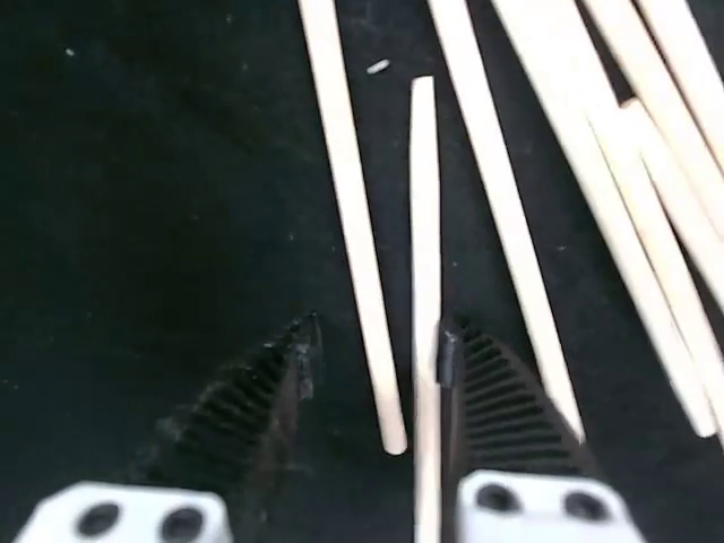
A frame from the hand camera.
<question>How far is point 7,352 from me, looking through this camera? No need to be exact.</question>
<answer>5 inches</answer>
<question>Can you tell how far point 375,209 is from the camera? No need to be exact.</question>
<answer>4 inches</answer>
<question>Depth to point 364,52, please. No need to be exact.</question>
<answer>4 inches</answer>
<question>Depth of point 114,303 from the viewer? No need to be exact.</question>
<answer>5 inches</answer>
